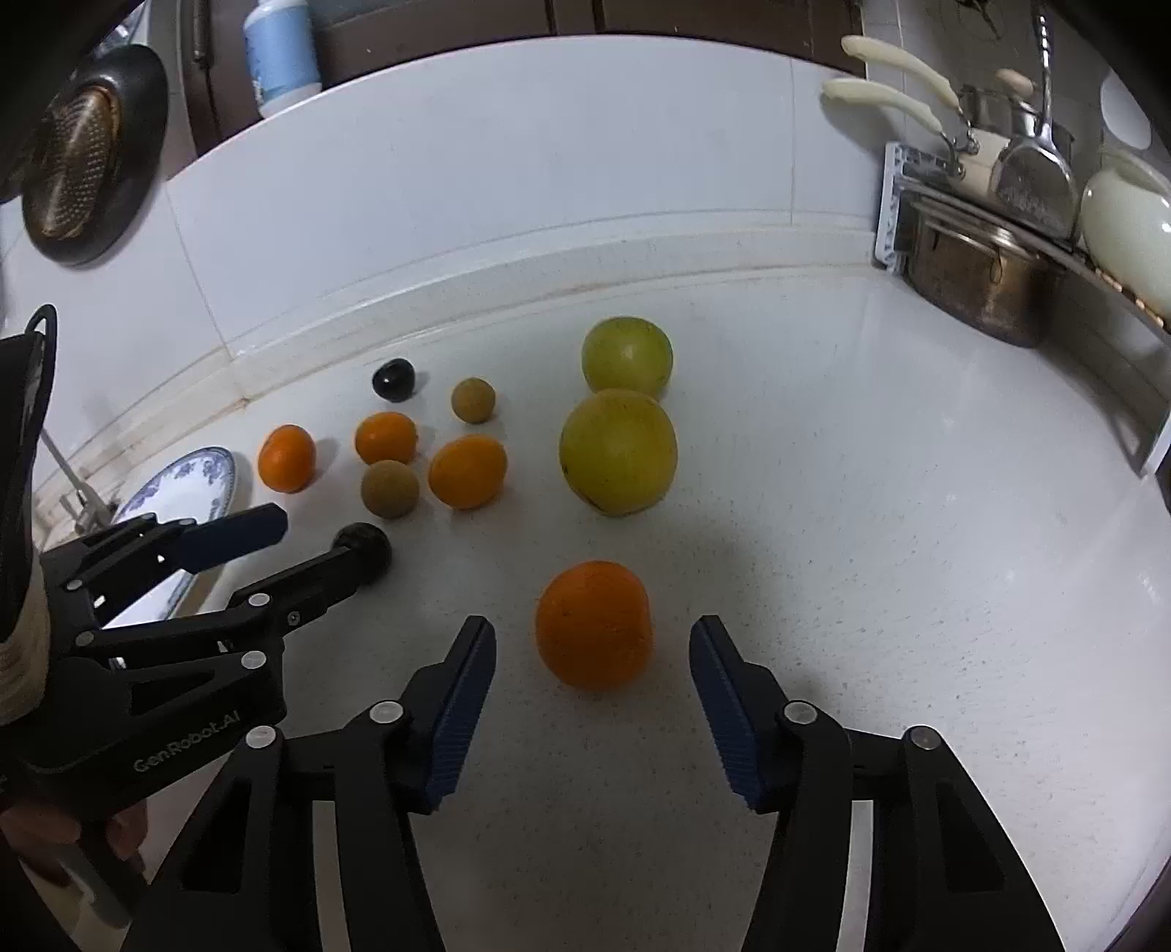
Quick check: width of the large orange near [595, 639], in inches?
In reality, the large orange near [595, 639] is 1.3 in wide.
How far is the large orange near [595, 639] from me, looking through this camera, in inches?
Along the camera's viewing axis, the large orange near [595, 639] is 4.7 in out.
